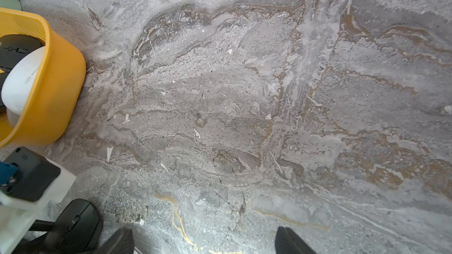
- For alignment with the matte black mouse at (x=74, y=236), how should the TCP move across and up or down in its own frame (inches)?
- left by 6.0 inches; down by 4.4 inches
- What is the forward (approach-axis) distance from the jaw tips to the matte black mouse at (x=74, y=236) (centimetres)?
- 8.0 centimetres
